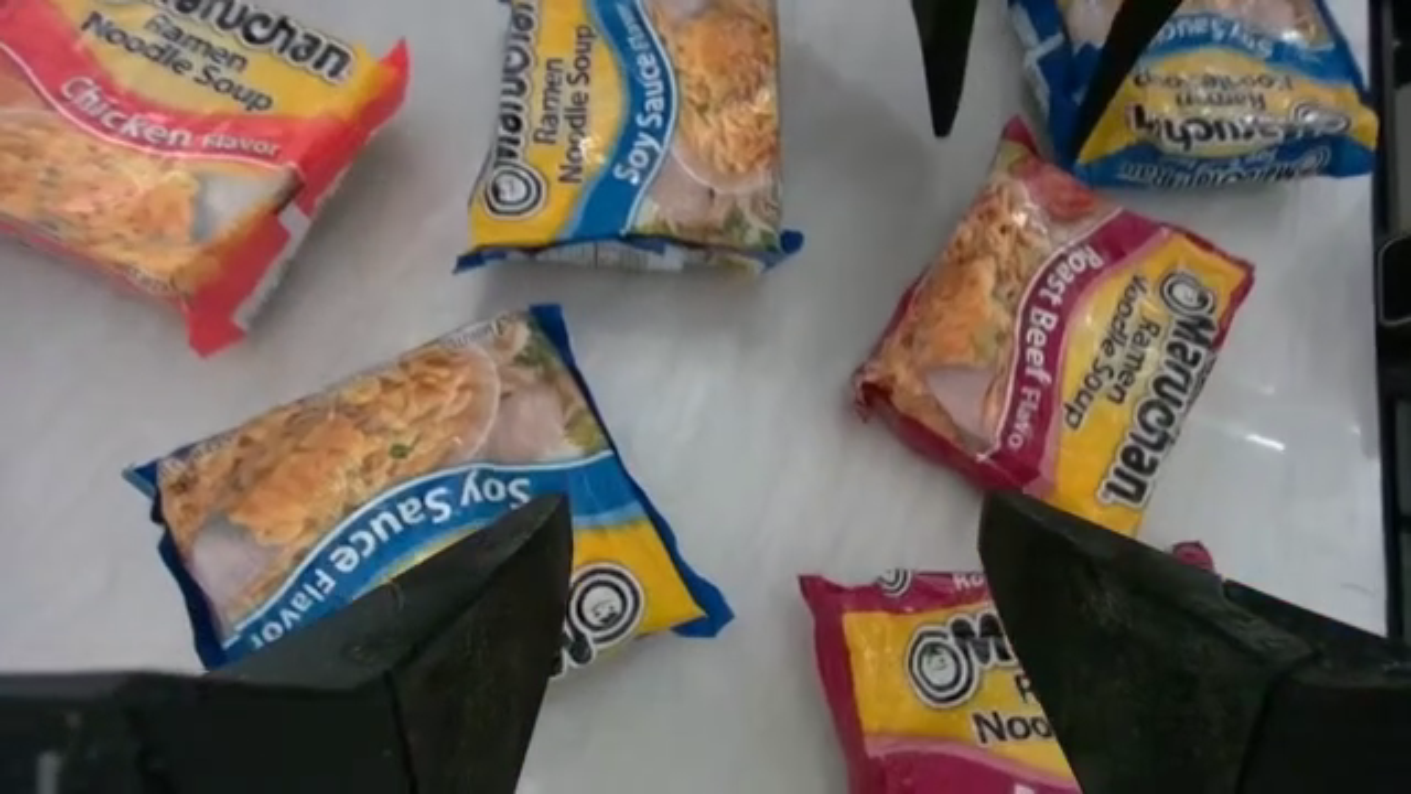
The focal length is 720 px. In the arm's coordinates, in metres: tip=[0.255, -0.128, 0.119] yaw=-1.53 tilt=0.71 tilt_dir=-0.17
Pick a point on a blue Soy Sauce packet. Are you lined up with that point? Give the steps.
Blue Soy Sauce packet: at (419, 497)
Spot straight below the gripper: (686, 587)
Error right in the picture ≈ -0.074 m
Error up in the picture ≈ 0.023 m
Picture right, in the arm's axes = (cos(yaw), sin(yaw)) = (cos(-1.53), sin(-1.53)) = (0.041, -0.999)
Picture up, in the arm's axes = (-sin(yaw), cos(yaw)) = (0.999, 0.041)
Move = error right × picture right + error up × picture up = -0.074 × (0.041, -0.999) + 0.023 × (0.999, 0.041) = (0.020, 0.075) m
Goal = tip + move = (0.255, -0.128) + (0.020, 0.075) = (0.275, -0.053) m
Length of the move = √(0.020² + 0.075²) = 0.078 m
Lined up (within 0.02 m)? 0.078 ≥ 0.02, so no
